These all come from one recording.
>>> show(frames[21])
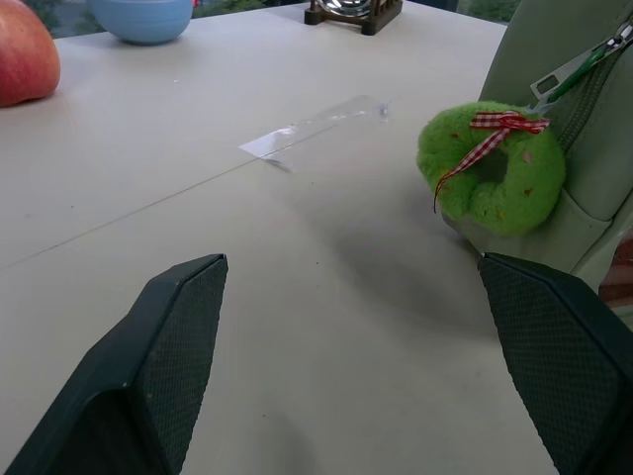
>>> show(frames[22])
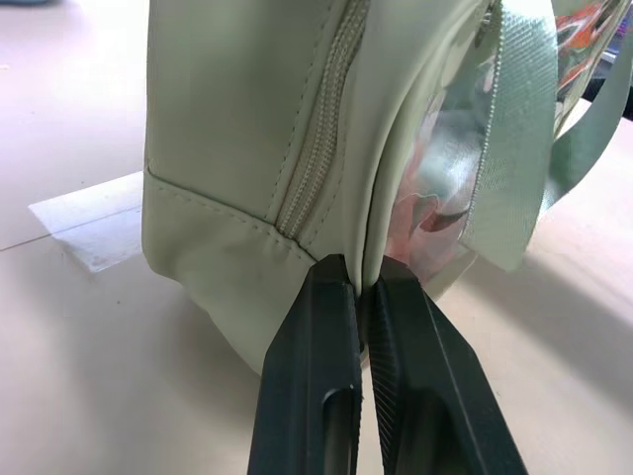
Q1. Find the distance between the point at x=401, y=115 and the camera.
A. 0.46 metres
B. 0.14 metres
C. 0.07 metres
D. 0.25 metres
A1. C. 0.07 metres

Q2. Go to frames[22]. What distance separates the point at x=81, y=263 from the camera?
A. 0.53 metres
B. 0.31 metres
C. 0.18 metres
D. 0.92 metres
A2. C. 0.18 metres

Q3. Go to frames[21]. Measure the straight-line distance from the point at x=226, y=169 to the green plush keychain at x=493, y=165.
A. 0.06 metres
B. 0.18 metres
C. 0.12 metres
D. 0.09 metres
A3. B. 0.18 metres

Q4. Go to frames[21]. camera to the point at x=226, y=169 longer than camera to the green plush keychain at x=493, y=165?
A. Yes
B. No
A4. A. Yes

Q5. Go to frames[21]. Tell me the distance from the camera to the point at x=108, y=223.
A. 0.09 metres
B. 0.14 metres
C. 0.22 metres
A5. C. 0.22 metres

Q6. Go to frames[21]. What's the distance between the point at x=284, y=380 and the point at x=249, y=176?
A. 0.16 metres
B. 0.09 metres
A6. A. 0.16 metres

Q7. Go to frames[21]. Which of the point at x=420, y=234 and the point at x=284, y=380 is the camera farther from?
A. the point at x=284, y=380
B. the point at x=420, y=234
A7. B. the point at x=420, y=234

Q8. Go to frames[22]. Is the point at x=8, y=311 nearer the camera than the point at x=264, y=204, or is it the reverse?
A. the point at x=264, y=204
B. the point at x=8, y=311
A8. A. the point at x=264, y=204

